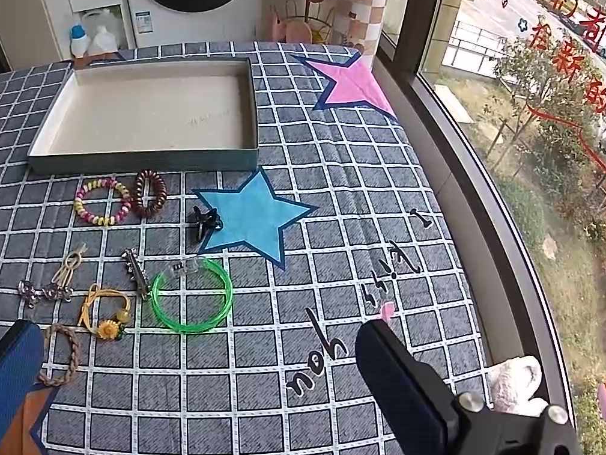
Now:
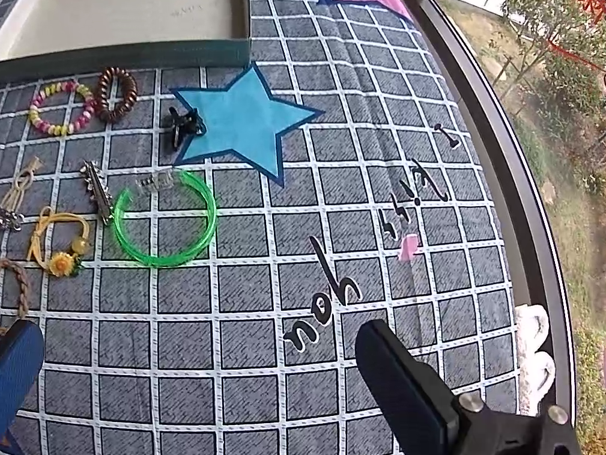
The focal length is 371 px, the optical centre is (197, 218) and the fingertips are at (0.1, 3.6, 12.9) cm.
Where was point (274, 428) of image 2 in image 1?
out of view
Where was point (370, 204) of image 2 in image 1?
[354, 280]
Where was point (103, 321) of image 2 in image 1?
[141, 375]
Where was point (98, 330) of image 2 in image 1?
[138, 382]
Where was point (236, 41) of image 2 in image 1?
[246, 151]
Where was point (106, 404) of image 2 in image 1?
[143, 440]
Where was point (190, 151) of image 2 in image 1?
[211, 242]
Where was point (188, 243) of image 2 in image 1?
[210, 315]
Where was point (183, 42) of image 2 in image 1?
[202, 151]
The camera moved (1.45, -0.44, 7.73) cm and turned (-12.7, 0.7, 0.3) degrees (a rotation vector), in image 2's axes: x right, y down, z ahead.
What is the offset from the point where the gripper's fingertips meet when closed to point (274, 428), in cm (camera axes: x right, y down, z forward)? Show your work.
Same point in image 1: out of view, so can't triangulate
Depth: about 21.7 cm
Right of the camera: about 5.2 cm
Down from the camera: about 14.2 cm
Offset = (right, down, depth) - fingertips = (5.2, 14.2, 21.7) - (0.1, 3.6, 12.9) = (5.1, 10.6, 8.8) cm
Between the fingers? no
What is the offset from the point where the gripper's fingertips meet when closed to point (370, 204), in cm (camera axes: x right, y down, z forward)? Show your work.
Same point in image 1: (354, 280)
Lens distortion: large, but it mostly cancels out here
Corrected for the turn = (354, 280) rotated by (12.7, -0.7, -0.3) degrees = (347, 196)
Disparity in x = 347 - 370 = -23 px
Pixels from centre = 347 - 197 = 150 px
Depth = (focal length * move right - pixels from centre * move ahead) / disparity = (371 * 1.45 - 150 * 7.73) / (-23) = (537.95 - 1159.5) / (-23) = -621.55 / (-23) = 27.0 cm
Right of the camera: about 13.6 cm
Down from the camera: about -1.2 cm
Offset = (right, down, depth) - fingertips = (13.6, -1.2, 27.0) - (0.1, 3.6, 12.9) = (13.5, -4.8, 14.1) cm
Between the fingers? no
